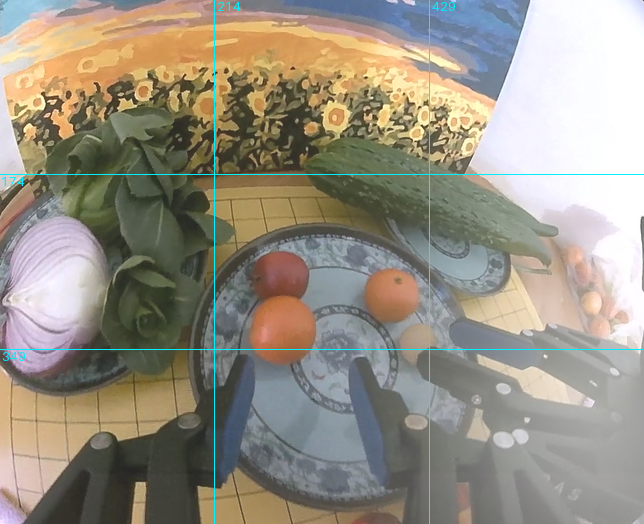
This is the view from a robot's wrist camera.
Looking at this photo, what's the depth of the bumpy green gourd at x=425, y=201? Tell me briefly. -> About 20.8 centimeters.
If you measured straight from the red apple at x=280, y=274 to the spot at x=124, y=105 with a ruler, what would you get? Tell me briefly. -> Looks like 17.3 centimeters.
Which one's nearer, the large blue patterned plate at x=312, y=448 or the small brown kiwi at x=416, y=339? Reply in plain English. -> The large blue patterned plate, by the look of it.
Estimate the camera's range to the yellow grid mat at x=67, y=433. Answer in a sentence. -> The depth is 9.8 centimeters.
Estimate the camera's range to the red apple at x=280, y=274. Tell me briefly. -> 15.6 centimeters, roughly.
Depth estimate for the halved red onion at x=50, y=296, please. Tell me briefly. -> 9.6 centimeters, roughly.
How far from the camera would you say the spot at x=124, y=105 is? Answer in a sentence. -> That's 16.2 centimeters.
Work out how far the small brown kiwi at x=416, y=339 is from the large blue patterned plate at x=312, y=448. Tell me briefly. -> ~8.4 centimeters
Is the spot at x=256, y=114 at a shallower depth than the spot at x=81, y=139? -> no
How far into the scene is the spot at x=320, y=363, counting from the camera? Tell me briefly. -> About 16.2 centimeters.
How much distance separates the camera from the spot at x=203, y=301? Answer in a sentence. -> I'd estimate 15.0 centimeters.
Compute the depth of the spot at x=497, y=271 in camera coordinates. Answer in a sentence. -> Its depth is about 24.9 centimeters.
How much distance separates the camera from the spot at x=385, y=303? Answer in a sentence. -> That's 17.3 centimeters.
